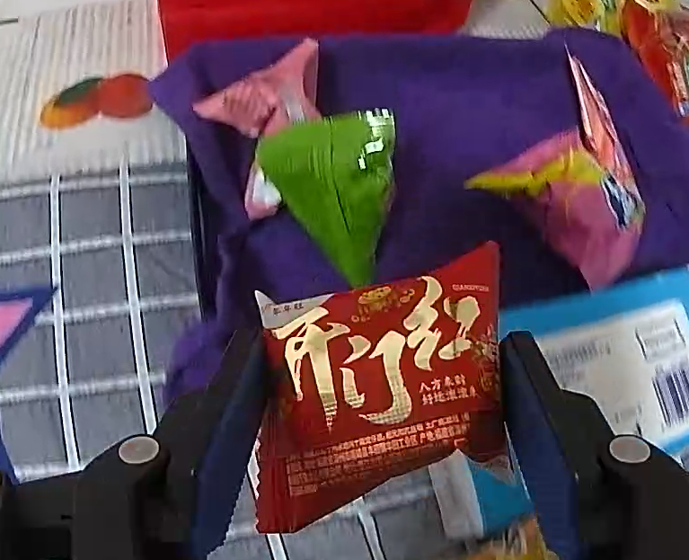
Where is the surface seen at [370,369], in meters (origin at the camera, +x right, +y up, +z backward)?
(0.005, -0.017, -0.105)

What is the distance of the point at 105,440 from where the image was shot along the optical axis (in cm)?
23.7

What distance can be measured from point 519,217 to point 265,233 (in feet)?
0.500

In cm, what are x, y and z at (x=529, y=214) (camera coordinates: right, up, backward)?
(10.6, 3.6, -30.5)

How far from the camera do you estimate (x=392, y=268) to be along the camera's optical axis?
298 millimetres

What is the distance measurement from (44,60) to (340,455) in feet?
1.251

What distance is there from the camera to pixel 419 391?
10.4cm

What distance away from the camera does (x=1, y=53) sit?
0.342m

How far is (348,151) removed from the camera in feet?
0.810

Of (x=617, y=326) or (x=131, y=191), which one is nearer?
(x=617, y=326)

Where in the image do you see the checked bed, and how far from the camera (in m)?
(105,225), 0.286 m

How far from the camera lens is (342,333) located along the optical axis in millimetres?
108

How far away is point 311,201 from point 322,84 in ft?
0.377

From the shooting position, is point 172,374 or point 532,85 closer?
point 172,374

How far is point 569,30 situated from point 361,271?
0.282 meters

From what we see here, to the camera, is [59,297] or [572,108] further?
[572,108]

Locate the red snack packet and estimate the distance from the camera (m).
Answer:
[383,388], 0.104 m

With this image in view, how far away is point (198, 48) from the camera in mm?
313

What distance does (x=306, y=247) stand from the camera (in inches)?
11.66
